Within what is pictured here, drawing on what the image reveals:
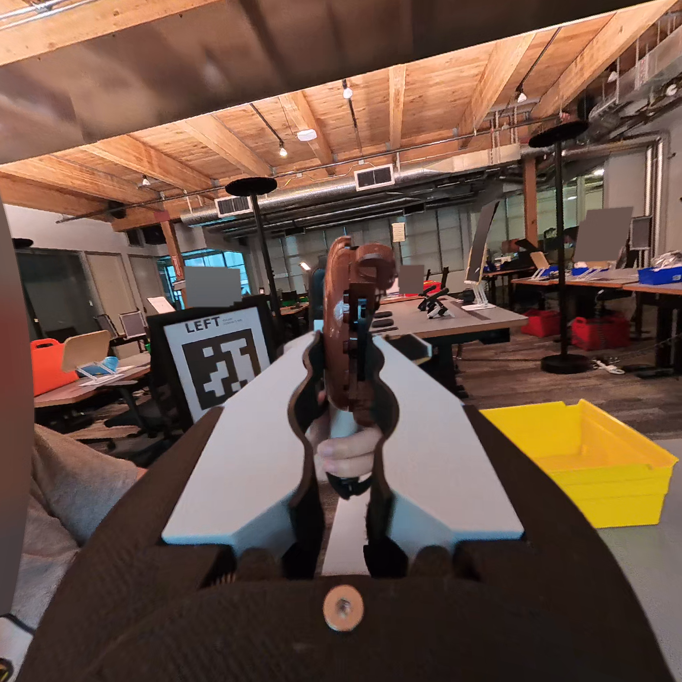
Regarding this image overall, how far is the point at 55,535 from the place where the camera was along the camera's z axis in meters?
0.34

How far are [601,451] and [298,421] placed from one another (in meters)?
0.65

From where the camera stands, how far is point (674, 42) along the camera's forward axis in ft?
11.73

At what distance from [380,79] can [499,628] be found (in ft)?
18.86

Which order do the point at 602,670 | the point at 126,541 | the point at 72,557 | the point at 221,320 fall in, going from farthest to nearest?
the point at 221,320
the point at 72,557
the point at 126,541
the point at 602,670

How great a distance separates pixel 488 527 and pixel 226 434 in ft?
0.20

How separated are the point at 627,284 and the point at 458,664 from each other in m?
3.27

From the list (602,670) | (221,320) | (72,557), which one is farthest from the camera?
(221,320)

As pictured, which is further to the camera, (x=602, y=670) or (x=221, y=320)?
(x=221, y=320)

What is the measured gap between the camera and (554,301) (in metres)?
4.74

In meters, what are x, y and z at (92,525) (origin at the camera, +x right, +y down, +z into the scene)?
(-0.278, 0.209, 0.381)

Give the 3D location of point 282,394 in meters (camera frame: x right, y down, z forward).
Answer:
(-0.016, 0.016, 0.098)

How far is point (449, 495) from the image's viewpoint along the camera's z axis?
0.07 m

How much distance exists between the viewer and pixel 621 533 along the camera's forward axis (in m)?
0.43

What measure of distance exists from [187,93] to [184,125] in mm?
1971

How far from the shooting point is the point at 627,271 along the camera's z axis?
3.25 metres

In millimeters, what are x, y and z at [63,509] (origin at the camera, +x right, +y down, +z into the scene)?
(-302, 187, 374)

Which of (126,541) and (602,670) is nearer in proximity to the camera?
(602,670)

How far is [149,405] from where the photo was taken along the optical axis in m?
2.33

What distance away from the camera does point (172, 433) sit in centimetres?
240.4

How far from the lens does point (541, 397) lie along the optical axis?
2.54m

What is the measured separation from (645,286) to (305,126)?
164.45 inches
